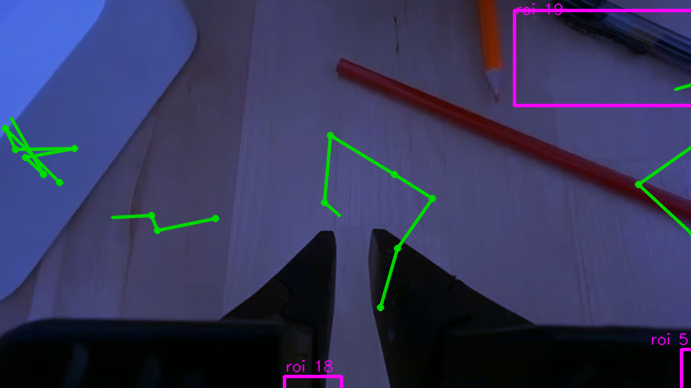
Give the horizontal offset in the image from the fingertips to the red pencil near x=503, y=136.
right 6.8 cm
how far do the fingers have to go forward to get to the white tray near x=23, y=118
approximately 4.1 cm
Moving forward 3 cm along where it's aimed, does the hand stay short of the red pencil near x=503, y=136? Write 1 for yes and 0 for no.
1
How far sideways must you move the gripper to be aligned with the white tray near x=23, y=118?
left 11.9 cm
